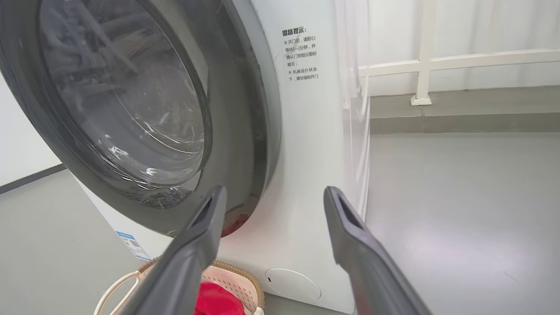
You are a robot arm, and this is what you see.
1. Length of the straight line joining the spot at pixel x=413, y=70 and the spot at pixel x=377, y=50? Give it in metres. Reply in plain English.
0.183 m
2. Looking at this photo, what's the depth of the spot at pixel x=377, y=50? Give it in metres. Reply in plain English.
The depth is 1.170 m.
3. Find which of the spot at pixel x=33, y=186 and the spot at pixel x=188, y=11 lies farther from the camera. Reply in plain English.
I'd go with the spot at pixel x=33, y=186.
